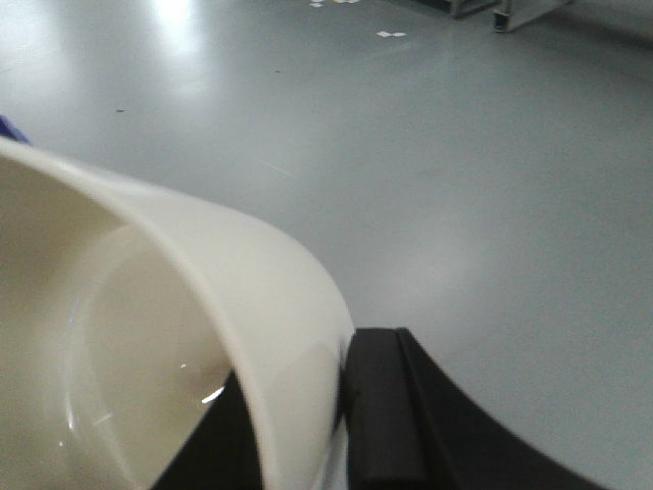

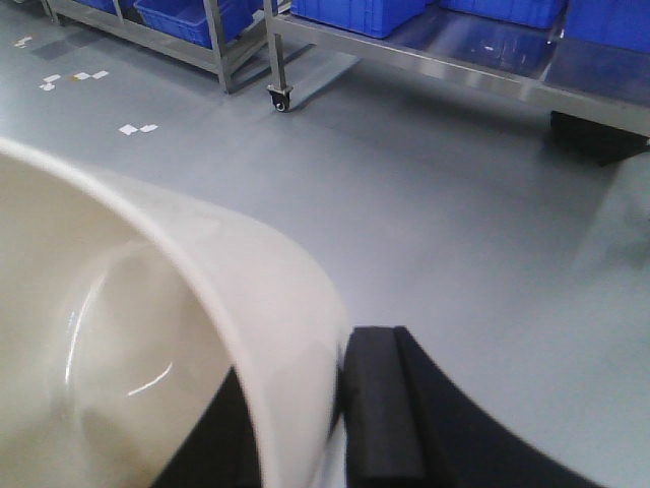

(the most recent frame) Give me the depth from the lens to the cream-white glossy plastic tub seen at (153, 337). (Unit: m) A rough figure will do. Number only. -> 0.2
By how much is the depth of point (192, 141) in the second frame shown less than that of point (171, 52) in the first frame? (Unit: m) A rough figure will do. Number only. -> 0.6
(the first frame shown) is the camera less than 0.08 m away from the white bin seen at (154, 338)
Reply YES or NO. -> NO
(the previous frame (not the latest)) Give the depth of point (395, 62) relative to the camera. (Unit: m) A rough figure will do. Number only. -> 2.3
